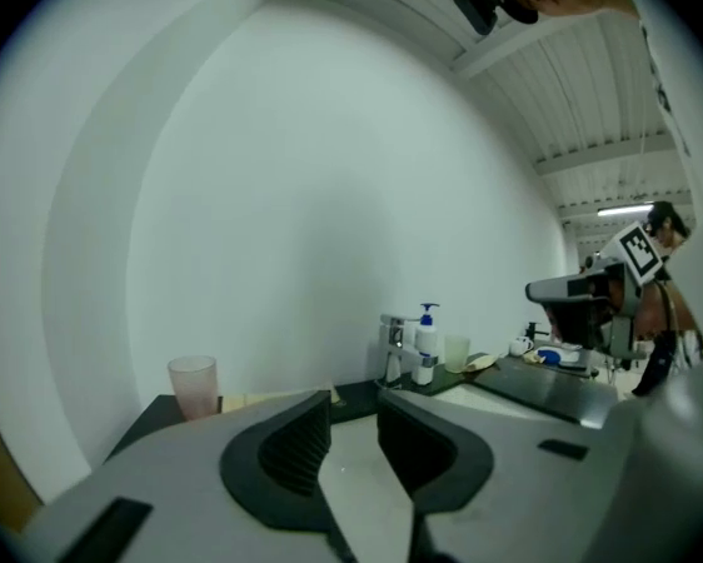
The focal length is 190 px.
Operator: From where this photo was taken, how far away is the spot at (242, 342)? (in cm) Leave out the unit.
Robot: 32.8
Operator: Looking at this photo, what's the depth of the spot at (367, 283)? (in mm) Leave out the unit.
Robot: 467
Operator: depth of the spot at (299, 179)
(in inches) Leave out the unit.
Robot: 15.7
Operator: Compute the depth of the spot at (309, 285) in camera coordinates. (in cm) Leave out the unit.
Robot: 39.9
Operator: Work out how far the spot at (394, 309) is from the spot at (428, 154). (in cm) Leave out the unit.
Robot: 59.6
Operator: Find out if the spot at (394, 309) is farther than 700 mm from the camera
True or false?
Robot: false
